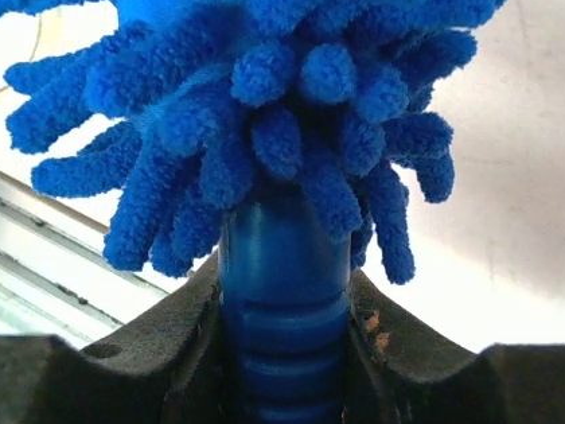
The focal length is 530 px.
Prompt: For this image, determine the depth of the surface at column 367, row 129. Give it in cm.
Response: 8.4 cm

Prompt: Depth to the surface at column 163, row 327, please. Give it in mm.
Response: 88 mm

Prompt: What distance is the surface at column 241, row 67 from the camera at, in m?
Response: 0.074 m

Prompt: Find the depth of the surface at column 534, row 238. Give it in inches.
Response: 9.5 in

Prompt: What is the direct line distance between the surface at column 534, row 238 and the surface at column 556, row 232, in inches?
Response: 0.4 in

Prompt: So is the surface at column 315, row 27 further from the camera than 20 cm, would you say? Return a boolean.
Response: False

